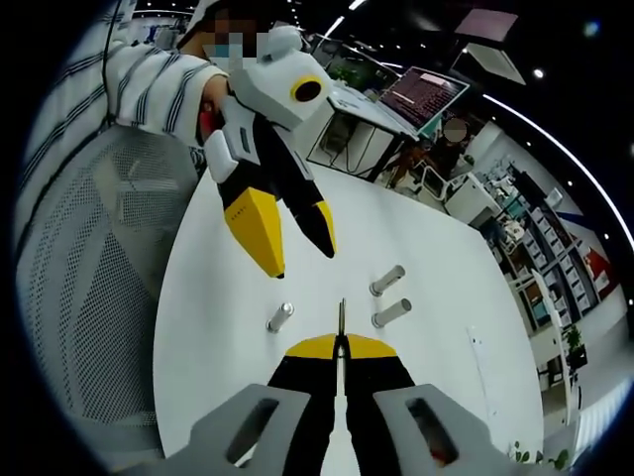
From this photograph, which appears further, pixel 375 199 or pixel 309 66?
pixel 375 199

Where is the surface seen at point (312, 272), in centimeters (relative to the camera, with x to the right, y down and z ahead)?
(-2.6, 4.3, 30.5)

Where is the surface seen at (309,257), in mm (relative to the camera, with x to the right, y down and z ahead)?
(-31, 22, 320)

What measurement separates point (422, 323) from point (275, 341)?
0.262 meters

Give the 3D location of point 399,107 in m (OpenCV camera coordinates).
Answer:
(0.231, -0.448, 0.567)

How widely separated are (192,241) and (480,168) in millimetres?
6188

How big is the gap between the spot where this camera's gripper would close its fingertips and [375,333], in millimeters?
186

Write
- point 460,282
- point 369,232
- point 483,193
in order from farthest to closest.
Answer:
point 483,193, point 460,282, point 369,232

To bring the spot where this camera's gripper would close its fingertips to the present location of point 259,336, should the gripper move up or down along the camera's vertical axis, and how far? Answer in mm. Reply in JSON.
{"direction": "down", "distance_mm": 46}

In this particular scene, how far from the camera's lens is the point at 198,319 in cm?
19.1

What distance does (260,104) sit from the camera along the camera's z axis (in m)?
0.128

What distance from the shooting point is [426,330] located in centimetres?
33.1

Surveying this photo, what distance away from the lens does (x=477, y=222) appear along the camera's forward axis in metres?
3.017

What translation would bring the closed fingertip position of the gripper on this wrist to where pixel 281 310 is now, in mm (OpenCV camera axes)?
(-49, 2, 60)

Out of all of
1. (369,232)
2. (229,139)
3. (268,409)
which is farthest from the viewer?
(369,232)

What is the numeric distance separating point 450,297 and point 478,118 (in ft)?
20.731

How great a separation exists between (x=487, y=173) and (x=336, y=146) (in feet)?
14.904

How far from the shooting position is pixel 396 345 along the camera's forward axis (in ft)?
0.937

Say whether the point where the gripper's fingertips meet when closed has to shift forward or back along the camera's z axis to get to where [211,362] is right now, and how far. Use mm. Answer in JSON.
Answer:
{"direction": "forward", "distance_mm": 44}

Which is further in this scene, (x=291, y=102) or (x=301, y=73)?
(x=291, y=102)

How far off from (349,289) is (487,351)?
43.7 cm

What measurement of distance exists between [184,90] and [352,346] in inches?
9.21

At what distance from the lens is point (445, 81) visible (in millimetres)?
424

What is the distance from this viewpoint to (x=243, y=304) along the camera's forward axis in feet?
0.750

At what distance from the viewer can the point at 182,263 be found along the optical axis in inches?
8.62

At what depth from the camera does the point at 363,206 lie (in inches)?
18.89
